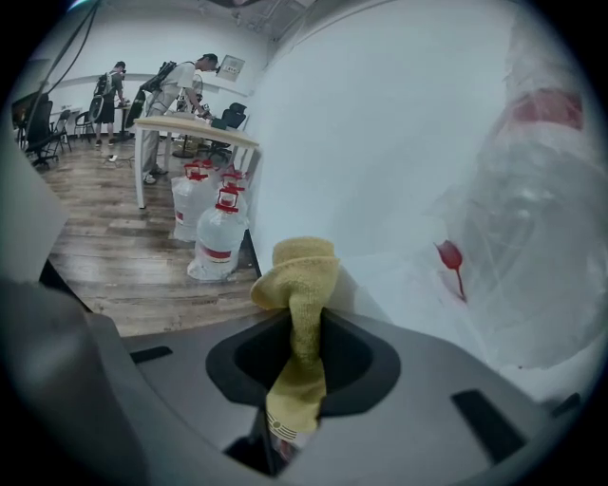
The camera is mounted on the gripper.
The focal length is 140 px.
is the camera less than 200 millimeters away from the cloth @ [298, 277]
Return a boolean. true
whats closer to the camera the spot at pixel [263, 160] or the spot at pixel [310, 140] spot at pixel [310, 140]
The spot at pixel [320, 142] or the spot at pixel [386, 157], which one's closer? spot at pixel [386, 157]
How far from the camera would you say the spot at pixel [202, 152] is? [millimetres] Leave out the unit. 2230
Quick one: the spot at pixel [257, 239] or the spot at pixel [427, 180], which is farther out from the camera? spot at pixel [257, 239]
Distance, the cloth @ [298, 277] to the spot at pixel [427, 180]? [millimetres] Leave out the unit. 349
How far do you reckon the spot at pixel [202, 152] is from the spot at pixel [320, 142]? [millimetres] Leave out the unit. 3045
